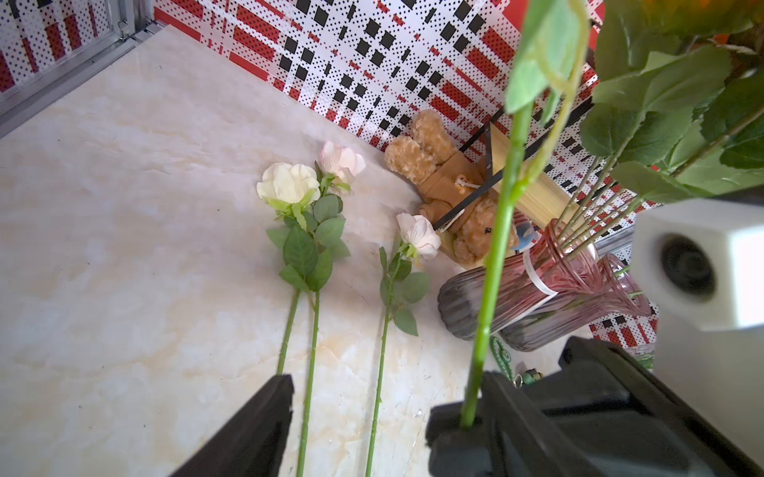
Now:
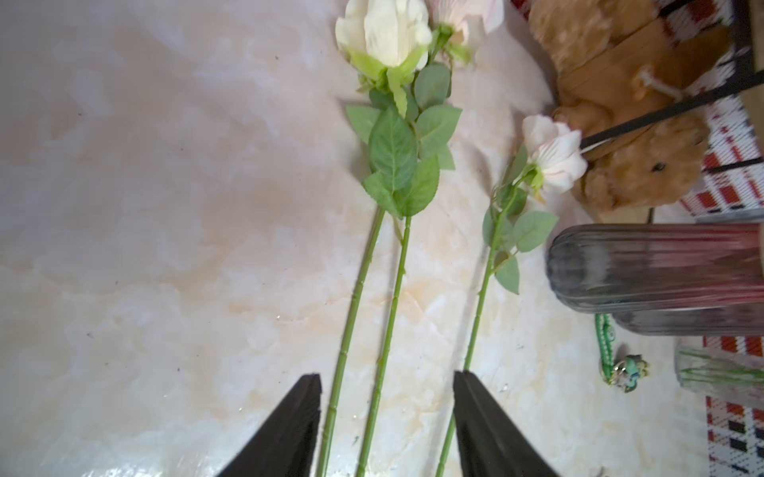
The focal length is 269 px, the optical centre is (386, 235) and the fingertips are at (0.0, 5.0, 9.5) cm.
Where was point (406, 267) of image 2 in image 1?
[320, 327]
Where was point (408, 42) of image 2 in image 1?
[303, 189]
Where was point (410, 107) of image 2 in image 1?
[309, 224]
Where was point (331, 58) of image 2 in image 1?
[256, 203]
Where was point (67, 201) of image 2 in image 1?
[74, 317]
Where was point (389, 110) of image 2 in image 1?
[295, 227]
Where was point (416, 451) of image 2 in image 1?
[345, 475]
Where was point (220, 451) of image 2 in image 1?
out of view
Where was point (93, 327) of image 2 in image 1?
[83, 400]
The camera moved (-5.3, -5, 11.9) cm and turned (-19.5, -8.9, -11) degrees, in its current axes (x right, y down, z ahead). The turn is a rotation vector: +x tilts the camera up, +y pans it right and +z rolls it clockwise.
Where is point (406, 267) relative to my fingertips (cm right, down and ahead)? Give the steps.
Same point in image 1: (320, 327)
Lens distortion: small
Corrected for the turn = (320, 327) rotated by (19.5, 8.9, 11) degrees = (359, 222)
Disparity in x = 359 - 406 = -47 px
Pixels from centre = 359 - 386 = -27 px
Depth = (focal length * move right - pixels from centre * move ahead) / disparity = (269 * (-5.3) - (-27) * 11.9) / (-47) = (-1425.7 - (-321.3)) / (-47) = -1104.4 / (-47) = 23.5 cm
Right of the camera ≈ 1.8 cm
Down from the camera ≈ 2.6 cm
From the fingertips = (right, down, depth) - fingertips = (1.8, 2.6, 23.5) - (0.0, 5.0, 9.5) = (1.8, -2.4, 14.0) cm
Is that point where the fingertips would close? no
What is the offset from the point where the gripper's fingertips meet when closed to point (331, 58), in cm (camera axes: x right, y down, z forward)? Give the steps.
Same point in image 1: (256, 203)
Lens distortion: small, but non-square pixels can throw off triangulation
Estimated depth ≈ 23.1 cm
Right of the camera ≈ -4.7 cm
Down from the camera ≈ -14.3 cm
From the fingertips = (right, down, depth) - fingertips = (-4.7, -14.3, 23.1) - (0.0, 5.0, 9.5) = (-4.7, -19.3, 13.6) cm
Is that point where the fingertips would close? no
